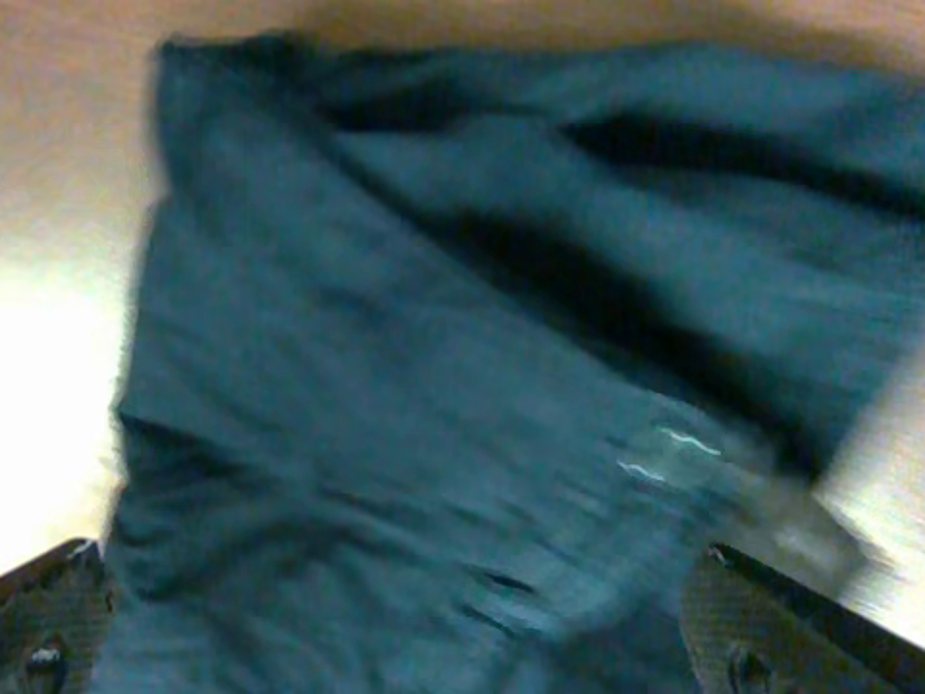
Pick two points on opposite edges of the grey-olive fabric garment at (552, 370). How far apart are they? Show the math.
Actual size ≈ 25.6 cm
Edge pixels: (132, 363), (883, 377)
Size in the image = √((883 - 132)² + (377 - 363)²) = 751 px
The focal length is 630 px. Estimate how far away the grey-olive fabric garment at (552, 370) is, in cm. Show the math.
Depth = focal length · actual size / size in the image = 630 · 25.6 / 751 = 21.5 cm
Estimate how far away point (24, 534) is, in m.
0.309
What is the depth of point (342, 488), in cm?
23.5
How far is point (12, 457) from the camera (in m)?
0.297
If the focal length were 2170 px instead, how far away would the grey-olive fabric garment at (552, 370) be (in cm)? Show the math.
Depth = focal length · actual size / size in the image = 2170 · 25.6 / 751 = 74.0 cm
